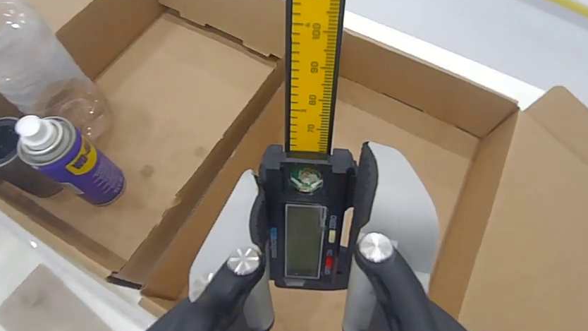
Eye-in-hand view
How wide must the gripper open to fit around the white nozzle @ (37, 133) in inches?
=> 0.9 inches
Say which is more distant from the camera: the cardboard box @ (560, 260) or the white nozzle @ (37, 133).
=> The cardboard box
